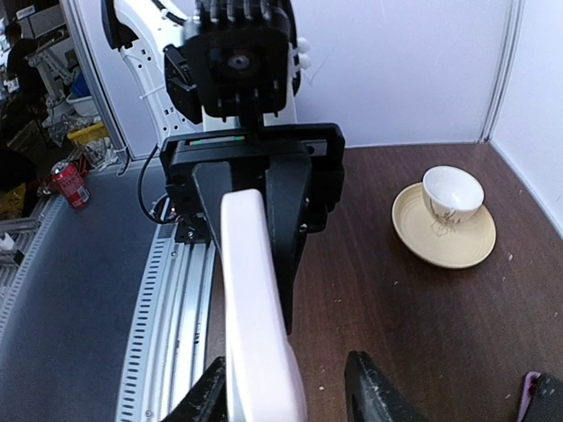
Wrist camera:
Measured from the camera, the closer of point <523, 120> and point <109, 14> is point <109, 14>.
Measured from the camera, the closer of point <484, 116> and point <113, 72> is point <113, 72>.
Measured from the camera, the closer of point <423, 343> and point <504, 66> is point <423, 343>.
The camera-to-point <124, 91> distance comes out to 24 inches.
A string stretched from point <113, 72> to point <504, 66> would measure 38 inches.
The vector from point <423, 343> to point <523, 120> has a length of 24 inches.
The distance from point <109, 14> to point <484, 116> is 35 inches.
